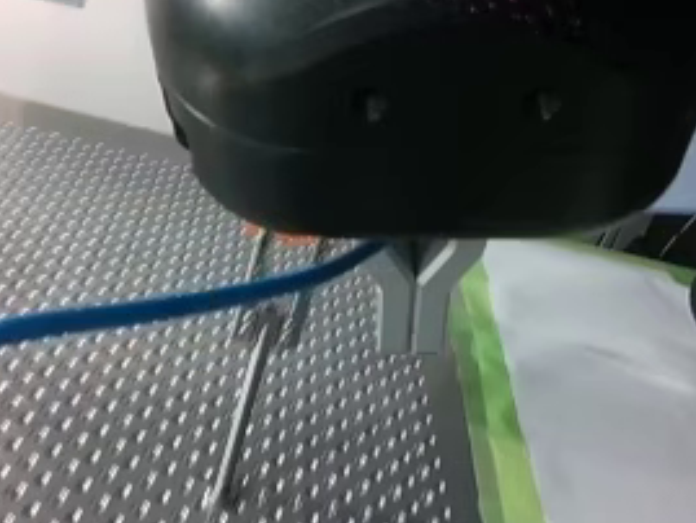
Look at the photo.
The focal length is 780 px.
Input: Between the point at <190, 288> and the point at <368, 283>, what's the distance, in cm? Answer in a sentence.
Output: It comes to 15.4 cm.
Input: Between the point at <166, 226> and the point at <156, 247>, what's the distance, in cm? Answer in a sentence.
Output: It comes to 3.8 cm.
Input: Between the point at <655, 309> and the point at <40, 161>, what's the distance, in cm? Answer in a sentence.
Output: It comes to 59.3 cm.
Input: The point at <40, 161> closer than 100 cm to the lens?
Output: Yep.
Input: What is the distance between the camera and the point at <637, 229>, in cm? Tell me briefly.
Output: 136.7 cm or so.
